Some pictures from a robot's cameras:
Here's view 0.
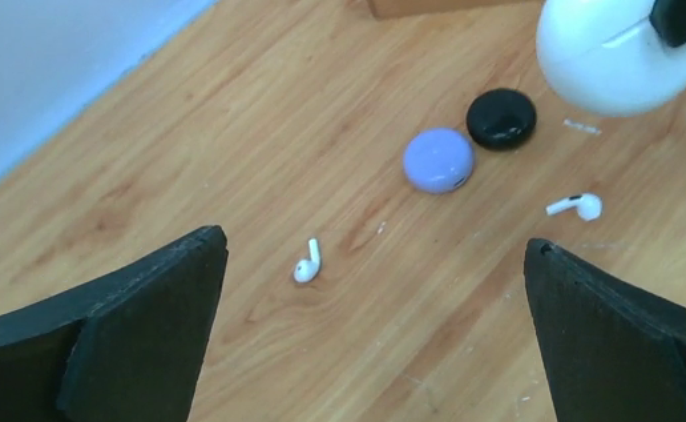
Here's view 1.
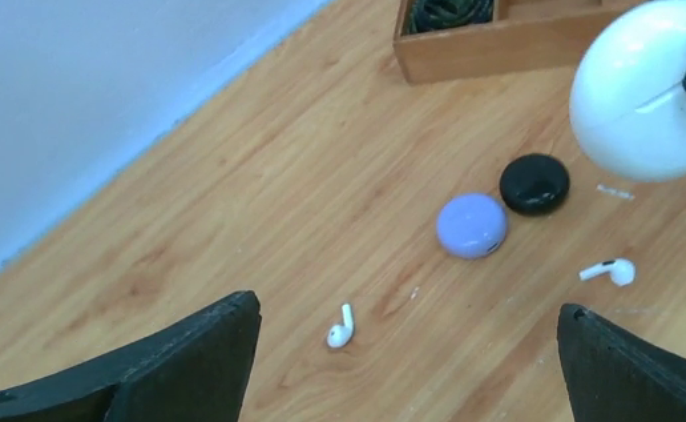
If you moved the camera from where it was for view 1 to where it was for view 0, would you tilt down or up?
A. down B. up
A.
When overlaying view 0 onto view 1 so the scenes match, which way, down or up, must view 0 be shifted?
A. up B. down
B.
